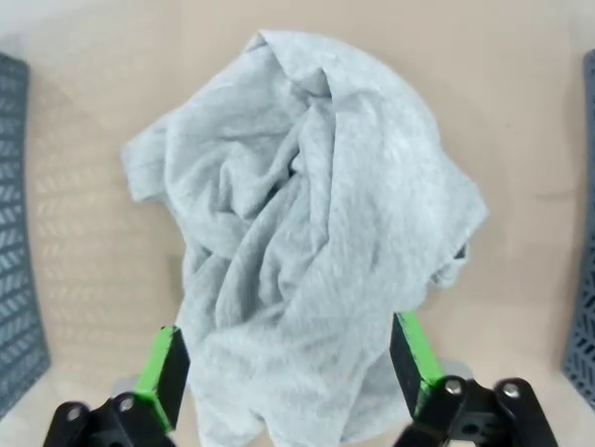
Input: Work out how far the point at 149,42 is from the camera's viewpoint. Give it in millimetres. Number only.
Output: 223
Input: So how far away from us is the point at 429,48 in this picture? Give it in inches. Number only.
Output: 8.4
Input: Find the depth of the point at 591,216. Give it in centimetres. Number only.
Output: 21.5
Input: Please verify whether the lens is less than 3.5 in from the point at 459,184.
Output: Nope
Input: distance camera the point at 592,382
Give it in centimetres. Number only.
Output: 19.0
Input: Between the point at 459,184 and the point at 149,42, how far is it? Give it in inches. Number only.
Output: 8.9
